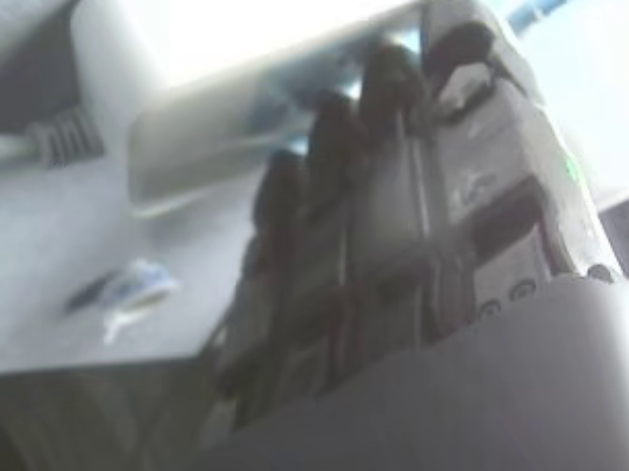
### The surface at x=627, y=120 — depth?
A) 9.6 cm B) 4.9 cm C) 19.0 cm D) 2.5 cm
C)

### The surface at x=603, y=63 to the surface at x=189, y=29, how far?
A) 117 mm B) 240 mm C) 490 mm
A)

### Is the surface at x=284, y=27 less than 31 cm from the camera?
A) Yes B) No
A)

